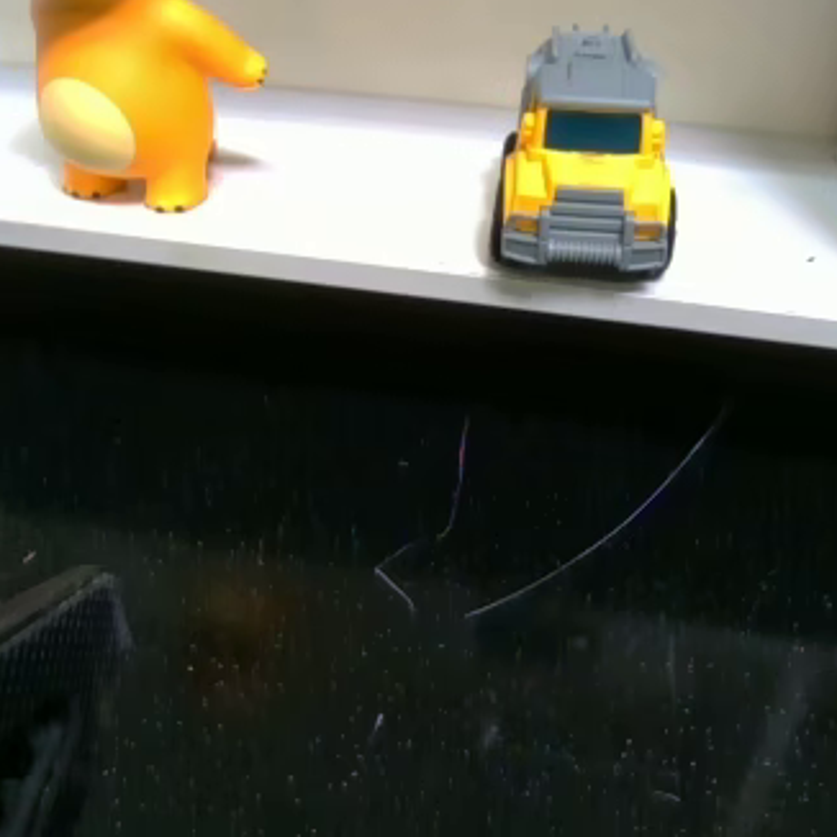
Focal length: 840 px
How much is the width of the truck located at (586, 157)? Measure in centimetres. Digits only.
Answer:
5.4
What distance is the truck located at (586, 157) from the camera at? Measure in centimetres. Digits only.
Answer:
27.4
